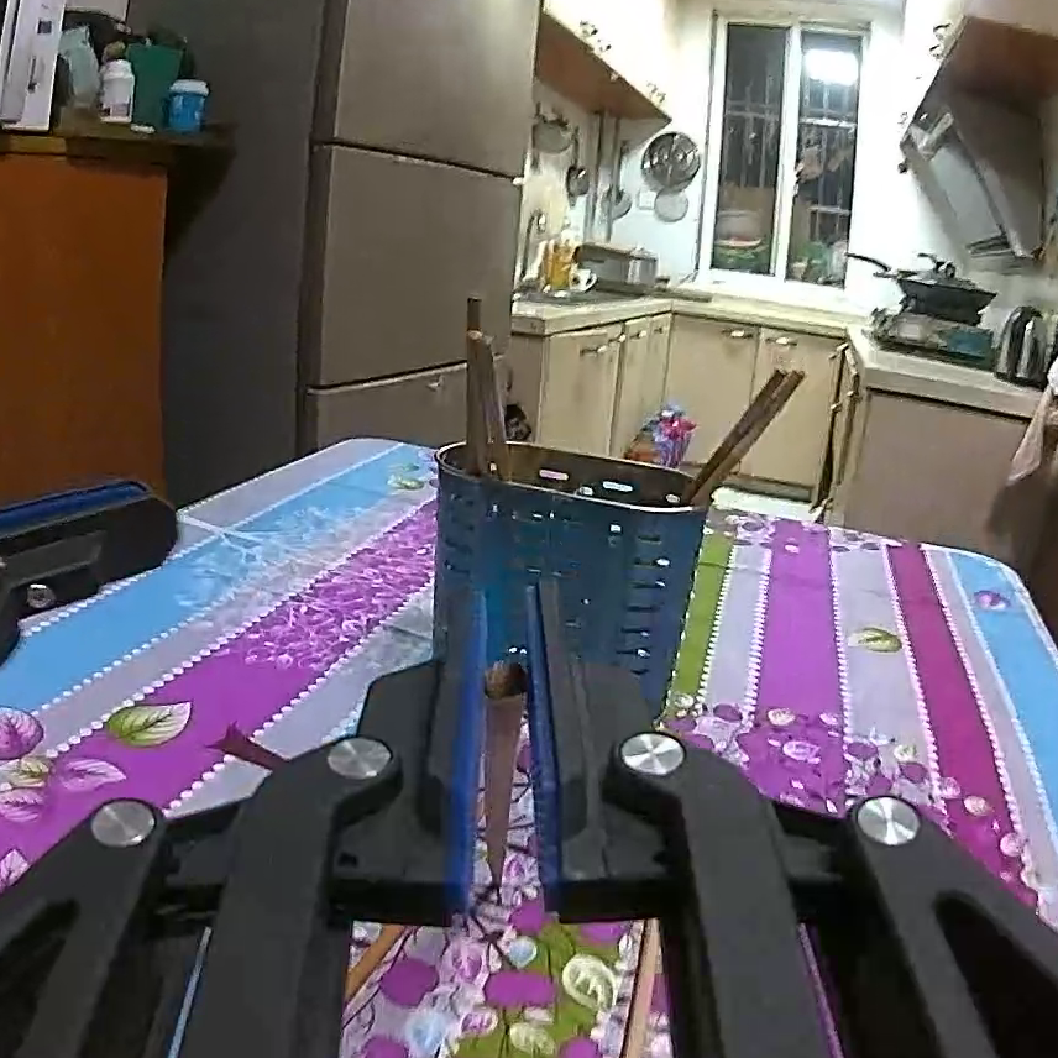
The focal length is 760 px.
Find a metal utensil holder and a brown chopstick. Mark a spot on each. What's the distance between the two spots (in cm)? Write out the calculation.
Metal utensil holder: at (614, 528), depth: about 37.5 cm
Brown chopstick: at (765, 406), depth: about 36.1 cm
Difference in the image plane: about 9.6 cm
Depth difference = 37.5 - 36.1 = 1.4 cm
Total distance = sqrt(difference in the image plane^2 + depth difference^2) = sqrt(9.6^2 + 1.4^2) = 9.7 cm
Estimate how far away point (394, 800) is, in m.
0.08
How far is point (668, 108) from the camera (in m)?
3.29
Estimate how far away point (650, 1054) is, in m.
0.20
